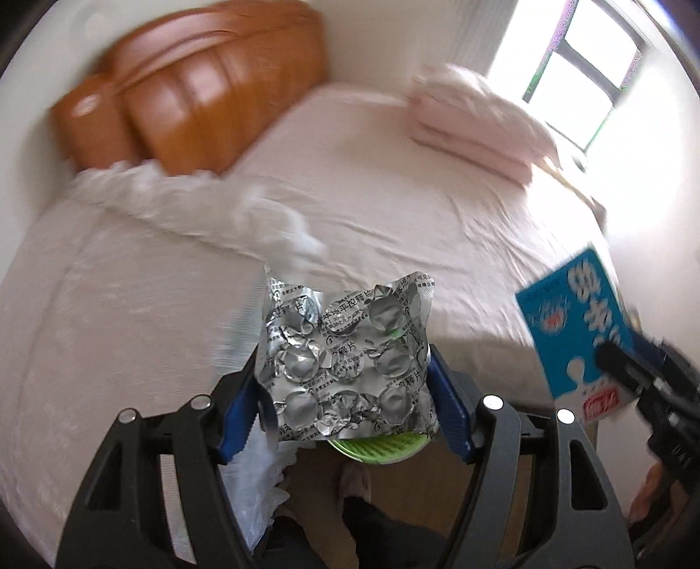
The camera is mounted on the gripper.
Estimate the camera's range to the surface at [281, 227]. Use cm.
29.4 cm
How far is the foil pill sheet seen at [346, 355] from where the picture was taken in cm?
10.7 cm
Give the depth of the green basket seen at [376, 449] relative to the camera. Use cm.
51.3 cm
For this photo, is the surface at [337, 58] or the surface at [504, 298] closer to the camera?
the surface at [504, 298]
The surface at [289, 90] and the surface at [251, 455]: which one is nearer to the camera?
the surface at [251, 455]
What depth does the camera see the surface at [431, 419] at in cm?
10.1 cm
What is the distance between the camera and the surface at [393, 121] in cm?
111.3 cm
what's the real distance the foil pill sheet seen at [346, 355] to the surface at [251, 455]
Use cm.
27.6 cm
